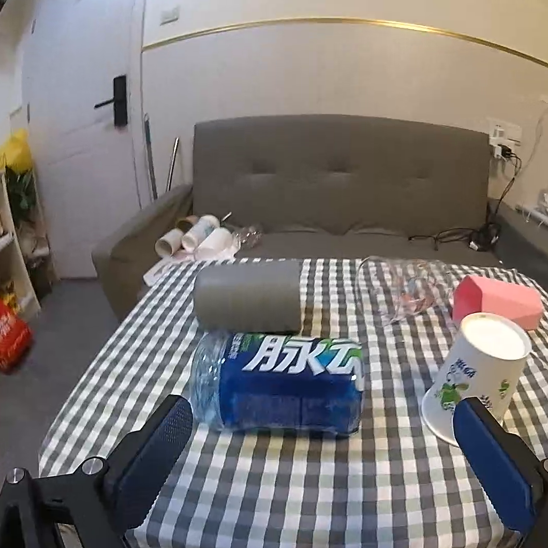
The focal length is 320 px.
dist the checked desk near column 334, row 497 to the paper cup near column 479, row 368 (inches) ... 5
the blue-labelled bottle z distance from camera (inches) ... 7
